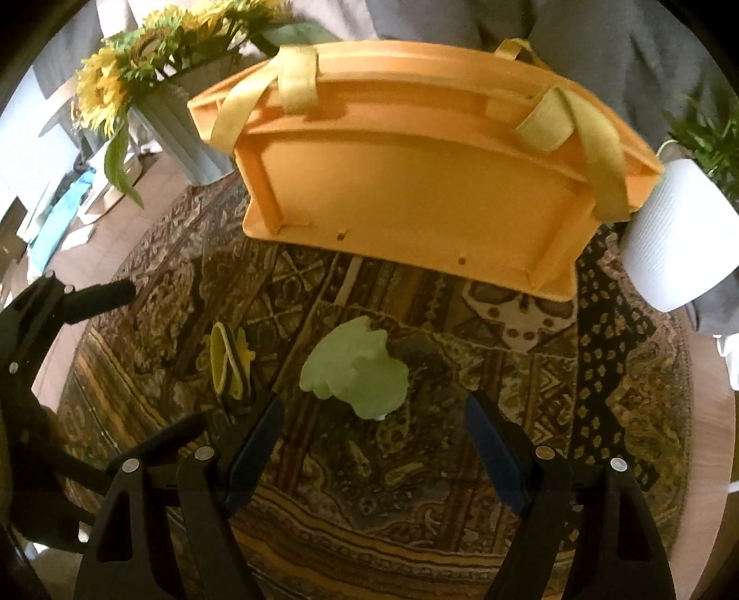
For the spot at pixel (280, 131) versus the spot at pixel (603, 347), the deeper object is the spot at pixel (603, 347).
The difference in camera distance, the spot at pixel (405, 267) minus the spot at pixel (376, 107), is 0.105m.
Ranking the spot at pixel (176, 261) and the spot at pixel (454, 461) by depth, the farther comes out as the spot at pixel (176, 261).
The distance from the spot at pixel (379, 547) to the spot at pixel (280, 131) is 0.258m.
